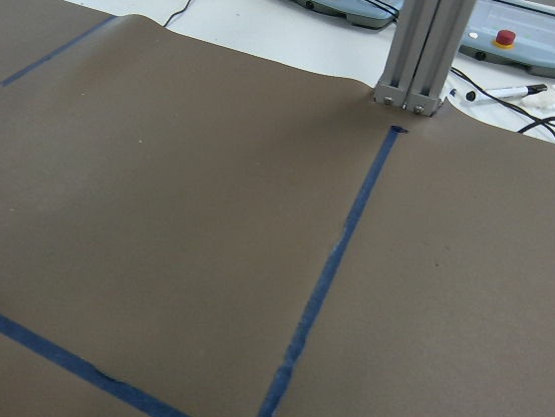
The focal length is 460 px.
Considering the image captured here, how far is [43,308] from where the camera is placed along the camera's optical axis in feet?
1.023

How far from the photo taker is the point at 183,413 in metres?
0.272

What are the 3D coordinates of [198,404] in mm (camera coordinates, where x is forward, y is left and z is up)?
(276, 47, -118)

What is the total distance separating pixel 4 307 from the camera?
0.310 metres

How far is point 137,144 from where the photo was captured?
17.19 inches

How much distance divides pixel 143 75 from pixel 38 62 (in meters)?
0.126

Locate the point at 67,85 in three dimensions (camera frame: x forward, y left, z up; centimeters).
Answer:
(49.7, 22.9, 13.4)

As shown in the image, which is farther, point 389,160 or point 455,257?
point 389,160

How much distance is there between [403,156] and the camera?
45.1cm

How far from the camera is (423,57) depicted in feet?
1.480

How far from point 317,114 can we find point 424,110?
0.368 feet

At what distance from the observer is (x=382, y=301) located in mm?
336

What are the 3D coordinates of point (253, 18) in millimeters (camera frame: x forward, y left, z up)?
(863, 45, 357)

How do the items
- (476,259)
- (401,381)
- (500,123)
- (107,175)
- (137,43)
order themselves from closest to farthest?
(401,381) < (476,259) < (107,175) < (137,43) < (500,123)

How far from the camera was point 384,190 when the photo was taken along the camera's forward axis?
0.417 m

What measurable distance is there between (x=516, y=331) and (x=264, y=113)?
0.998ft

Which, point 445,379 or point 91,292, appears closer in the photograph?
point 445,379

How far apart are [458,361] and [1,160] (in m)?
0.410

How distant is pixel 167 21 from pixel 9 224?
59.5 cm

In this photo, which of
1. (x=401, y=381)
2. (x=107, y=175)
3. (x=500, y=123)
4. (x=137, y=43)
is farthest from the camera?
(x=500, y=123)

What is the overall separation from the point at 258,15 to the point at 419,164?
0.565 meters

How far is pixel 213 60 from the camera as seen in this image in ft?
1.811
